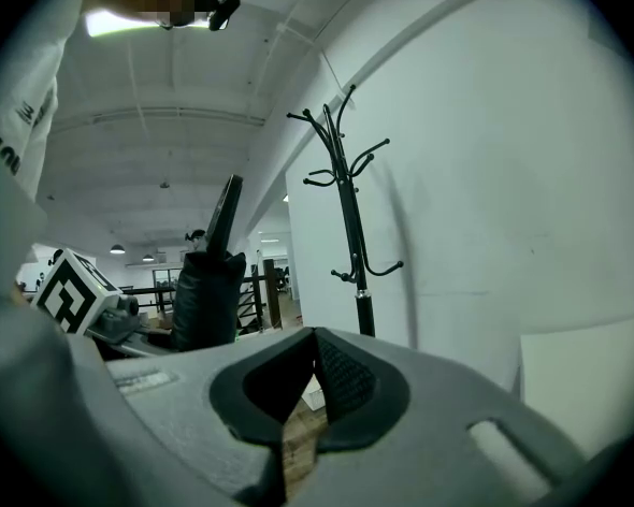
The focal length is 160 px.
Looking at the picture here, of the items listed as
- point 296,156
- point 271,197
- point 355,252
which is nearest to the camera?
point 355,252

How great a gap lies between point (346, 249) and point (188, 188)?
14.682 ft

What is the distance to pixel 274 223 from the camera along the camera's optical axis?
4.401 m

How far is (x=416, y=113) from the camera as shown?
0.520 meters

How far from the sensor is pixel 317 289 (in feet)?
4.300

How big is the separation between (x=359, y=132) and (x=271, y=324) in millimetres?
3090

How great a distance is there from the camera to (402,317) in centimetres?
70.5

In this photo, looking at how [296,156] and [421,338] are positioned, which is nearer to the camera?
[421,338]

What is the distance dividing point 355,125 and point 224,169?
141.41 inches

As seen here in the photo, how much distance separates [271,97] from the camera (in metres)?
1.733

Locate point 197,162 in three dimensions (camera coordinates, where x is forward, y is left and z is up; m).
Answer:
(2.724, 2.606, 1.947)

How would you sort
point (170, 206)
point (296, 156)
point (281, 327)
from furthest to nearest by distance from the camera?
point (170, 206), point (281, 327), point (296, 156)

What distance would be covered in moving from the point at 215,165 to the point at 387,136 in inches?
150.20

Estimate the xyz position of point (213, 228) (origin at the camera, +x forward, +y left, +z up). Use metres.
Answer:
(0.147, 0.106, 0.025)

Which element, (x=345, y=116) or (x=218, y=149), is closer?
(x=345, y=116)

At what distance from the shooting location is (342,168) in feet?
1.693

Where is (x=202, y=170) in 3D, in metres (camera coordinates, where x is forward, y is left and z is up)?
(2.988, 2.641, 1.895)

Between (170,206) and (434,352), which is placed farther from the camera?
(170,206)

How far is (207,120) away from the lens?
1.864 meters

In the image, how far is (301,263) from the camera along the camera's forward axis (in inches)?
60.03

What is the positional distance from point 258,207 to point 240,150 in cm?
143.0

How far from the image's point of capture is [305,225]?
140.4 centimetres

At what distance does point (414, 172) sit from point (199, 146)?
3648 mm
